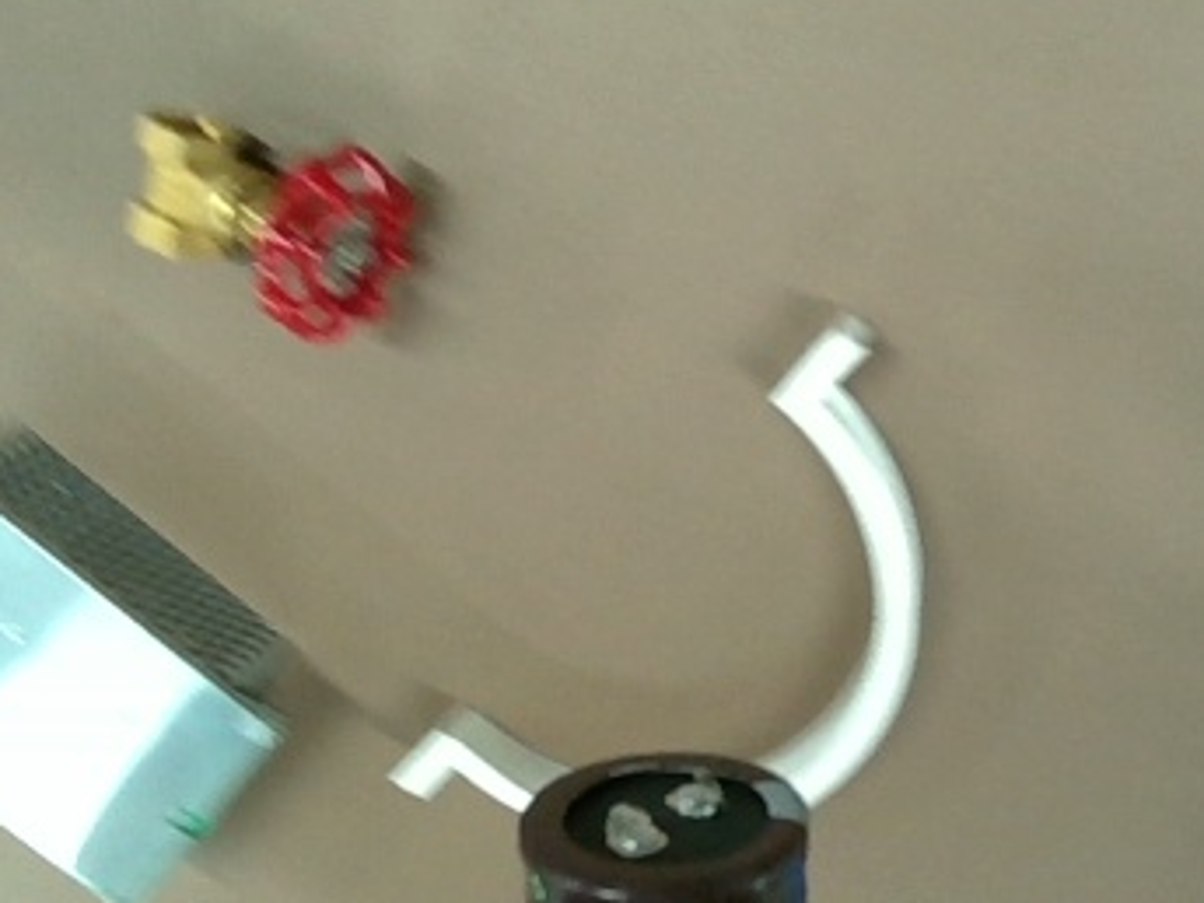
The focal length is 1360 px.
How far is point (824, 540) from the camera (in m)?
0.39
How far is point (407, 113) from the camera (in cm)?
36.6
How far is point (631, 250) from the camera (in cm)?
37.1
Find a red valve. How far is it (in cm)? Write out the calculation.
Position in the image: (341, 215)
Edges: (305, 338), (369, 153)
Span in the image = √((369 − 305)² + (338 − 153)²) = 196 px
Actual span ≈ 5.0 cm
Distance from the camera = focal length × actual span / span in the image = 1360 × 5.0 / 196 = 34.7 cm
